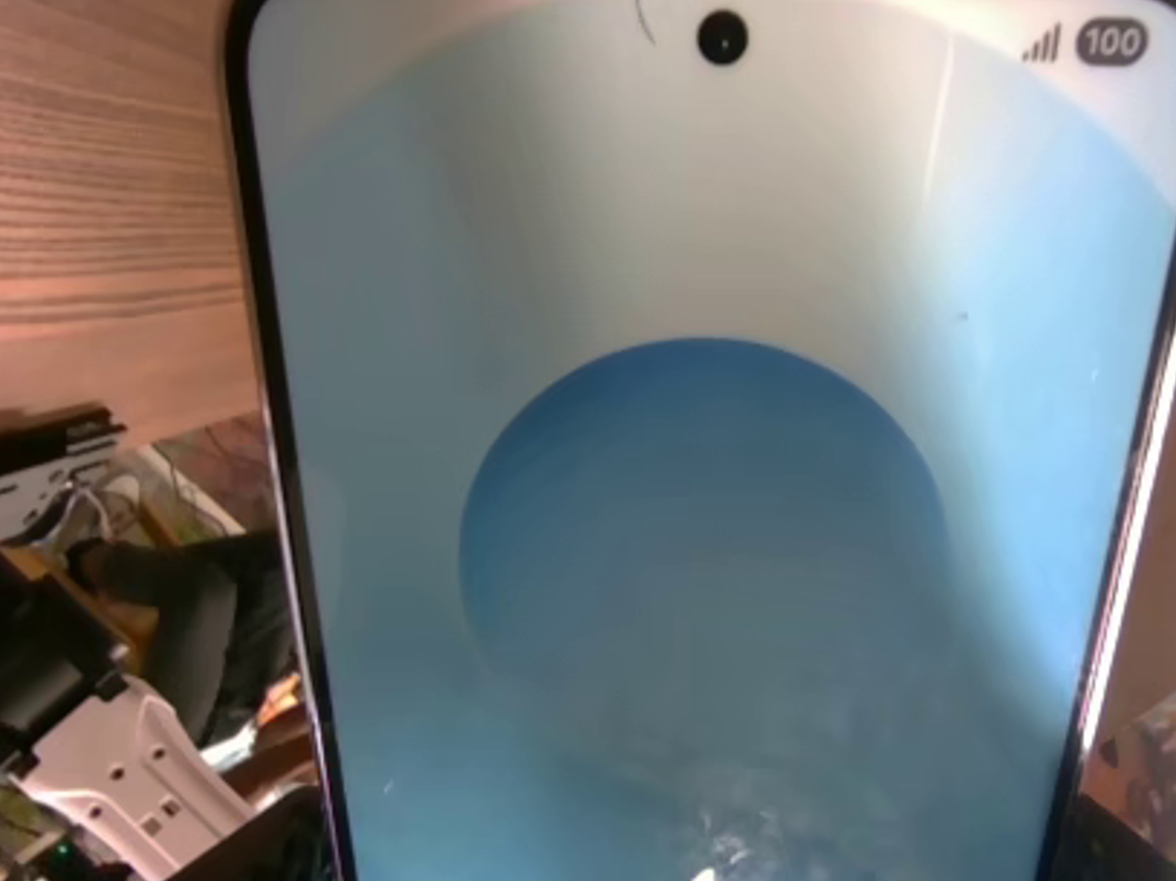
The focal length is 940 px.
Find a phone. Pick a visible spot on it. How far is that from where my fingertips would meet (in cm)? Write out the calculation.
Where the fingertips would meet: pixel (682, 836), depth ≈ 9.5 cm
Phone: pixel (726, 252), depth ≈ 7.1 cm
Forward = object depth − fingertip depth = 7.1 − 9.5 = -2.4 cm
Right of the fingertips ≈ 0.4 cm
Down from the fingertips ≈ -5.3 cm
Straight-line distance = √(forward² + right² + down²) = √((-2.4)² + 0.4² + (-5.3)²) = 5.8 cm
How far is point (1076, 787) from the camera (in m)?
0.09
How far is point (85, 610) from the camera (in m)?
0.47
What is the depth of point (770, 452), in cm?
7.6
